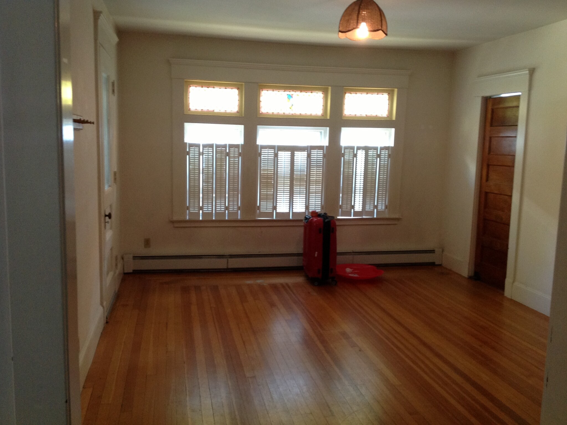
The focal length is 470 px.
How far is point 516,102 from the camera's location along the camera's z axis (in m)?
4.85

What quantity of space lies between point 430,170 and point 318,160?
150 centimetres

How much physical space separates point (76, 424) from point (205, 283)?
392cm

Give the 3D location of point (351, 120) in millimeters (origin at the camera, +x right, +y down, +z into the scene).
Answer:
(826, -1124, 5785)

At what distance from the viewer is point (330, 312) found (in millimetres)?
4398

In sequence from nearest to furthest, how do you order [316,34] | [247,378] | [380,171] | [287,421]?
[287,421] → [247,378] → [316,34] → [380,171]

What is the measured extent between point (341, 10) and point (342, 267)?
2.93 metres

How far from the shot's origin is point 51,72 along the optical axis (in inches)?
42.7

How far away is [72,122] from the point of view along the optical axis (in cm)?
123

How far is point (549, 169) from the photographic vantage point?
14.3 feet

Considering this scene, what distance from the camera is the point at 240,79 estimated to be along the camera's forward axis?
5434mm

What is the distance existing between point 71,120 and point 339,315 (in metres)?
3.47

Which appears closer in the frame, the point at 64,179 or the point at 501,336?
the point at 64,179

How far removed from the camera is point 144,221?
17.8 feet

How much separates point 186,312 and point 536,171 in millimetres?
3541

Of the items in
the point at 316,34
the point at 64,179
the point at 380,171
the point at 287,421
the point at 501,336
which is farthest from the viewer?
the point at 380,171

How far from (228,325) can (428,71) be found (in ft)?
13.2

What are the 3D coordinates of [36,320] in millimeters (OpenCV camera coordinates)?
(-589, 257, 1130)

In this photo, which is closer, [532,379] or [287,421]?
[287,421]

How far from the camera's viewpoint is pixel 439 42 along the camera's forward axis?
5311mm

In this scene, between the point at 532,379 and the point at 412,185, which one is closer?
the point at 532,379

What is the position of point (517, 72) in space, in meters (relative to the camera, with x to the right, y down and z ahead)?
(2.34, -1.40, 4.74)

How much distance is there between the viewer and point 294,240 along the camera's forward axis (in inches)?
231
